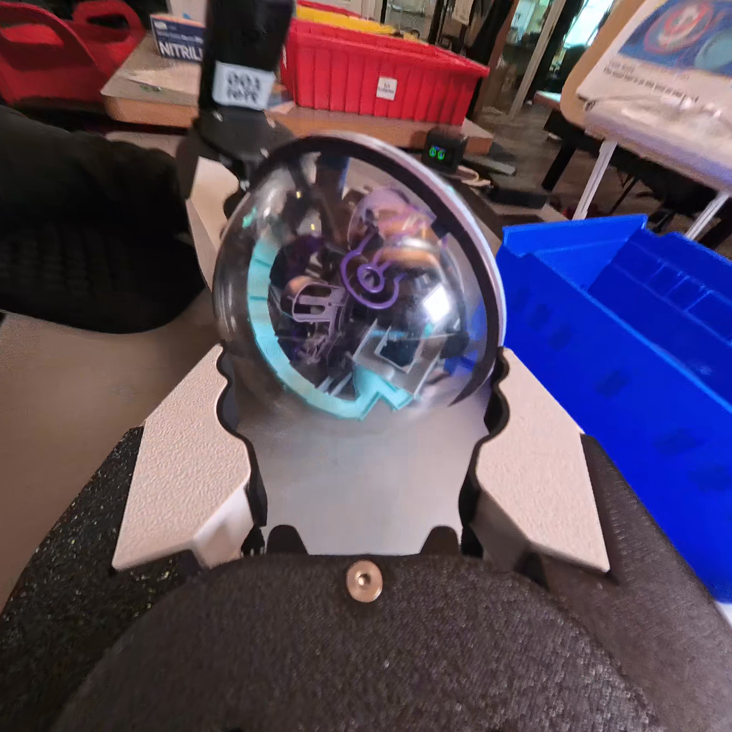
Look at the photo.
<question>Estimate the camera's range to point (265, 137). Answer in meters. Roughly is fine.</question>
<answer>Roughly 0.23 m from the viewpoint.</answer>
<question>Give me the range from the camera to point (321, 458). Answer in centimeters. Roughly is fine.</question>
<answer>Estimated at 21 cm.</answer>
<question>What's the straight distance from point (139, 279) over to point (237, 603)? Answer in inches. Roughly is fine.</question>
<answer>Roughly 12 in.</answer>
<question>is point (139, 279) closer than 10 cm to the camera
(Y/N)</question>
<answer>N.</answer>
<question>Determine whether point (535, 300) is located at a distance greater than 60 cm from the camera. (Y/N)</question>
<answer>N.</answer>
